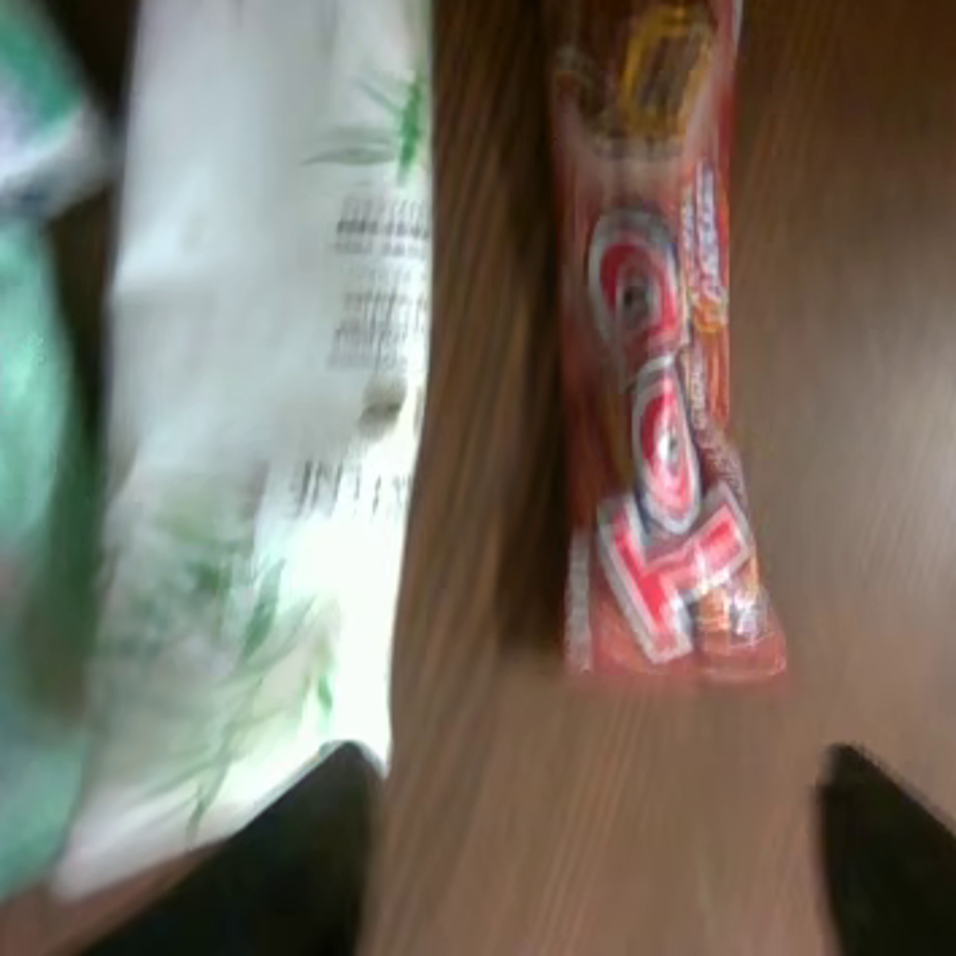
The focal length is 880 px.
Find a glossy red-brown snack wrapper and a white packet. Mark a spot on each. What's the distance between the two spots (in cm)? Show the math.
Glossy red-brown snack wrapper: at (668, 619), depth ≈ 18.0 cm
White packet: at (271, 271), depth ≈ 16.2 cm
Difference across the image ≈ 10.1 cm
Depth difference = 18.0 - 16.2 = 1.8 cm
Straight-line distance = √(difference across the image² + depth difference²) = √(10.1² + 1.8²) = 10.3 cm
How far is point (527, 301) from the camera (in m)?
0.20
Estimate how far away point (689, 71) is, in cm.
18.2
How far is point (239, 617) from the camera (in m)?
0.15
